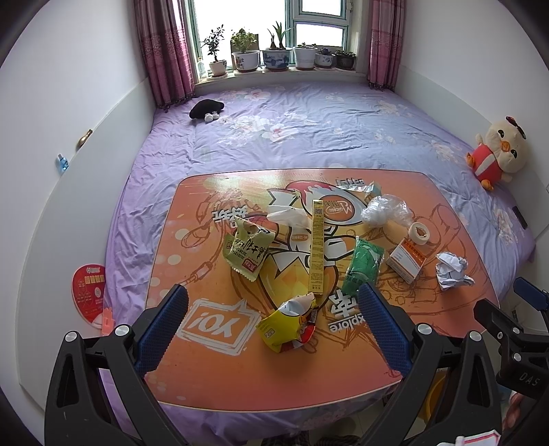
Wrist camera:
I'd like the distance from the camera to the orange-white carton located at column 407, row 259.
Answer: Approximately 246 mm.
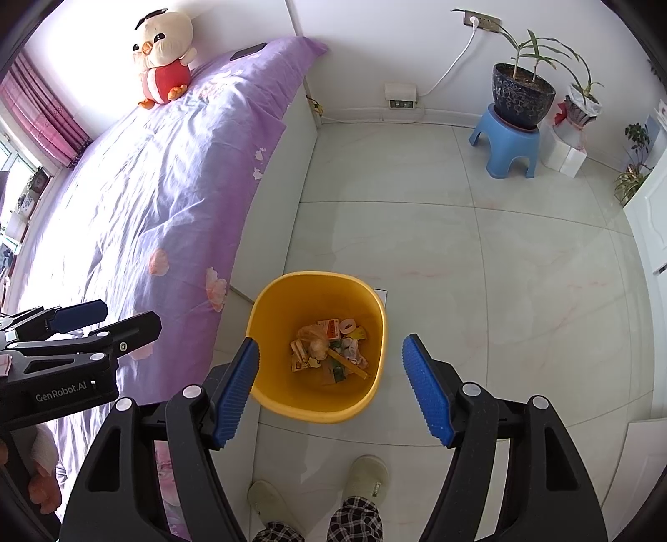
I'd like the distance from the camera to the trash located at column 329, row 350.
Answer: Approximately 521 mm.
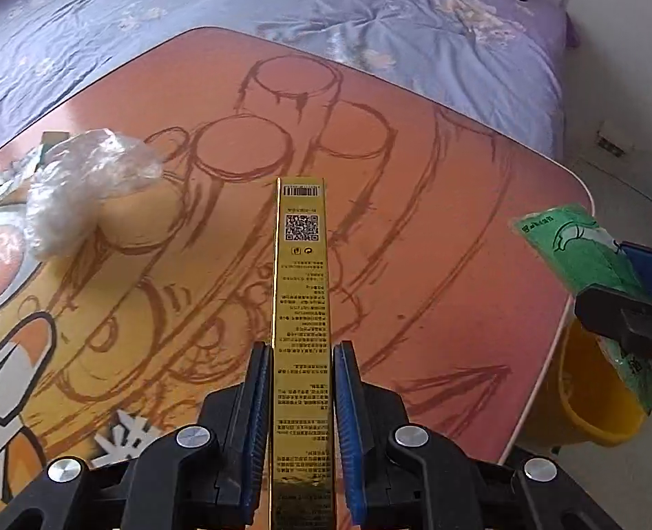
I'd like the distance from the camera to the yellow bin located at column 591, row 389.
Answer: Approximately 714 mm.
